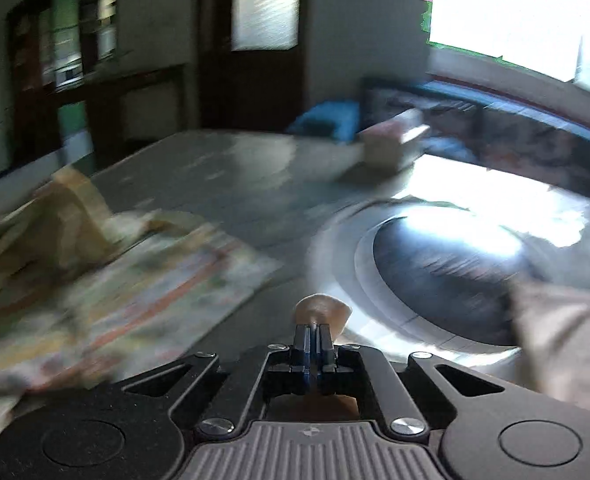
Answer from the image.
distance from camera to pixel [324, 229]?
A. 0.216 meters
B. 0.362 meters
B

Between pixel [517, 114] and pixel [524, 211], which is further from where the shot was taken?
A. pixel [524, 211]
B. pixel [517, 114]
B

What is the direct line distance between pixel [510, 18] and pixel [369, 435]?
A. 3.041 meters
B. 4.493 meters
A

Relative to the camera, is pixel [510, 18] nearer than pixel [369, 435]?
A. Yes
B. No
B

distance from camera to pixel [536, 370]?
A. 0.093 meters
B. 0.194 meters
B

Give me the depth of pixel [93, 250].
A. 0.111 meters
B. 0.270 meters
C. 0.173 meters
B

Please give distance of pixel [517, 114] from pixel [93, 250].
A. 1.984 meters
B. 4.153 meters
A

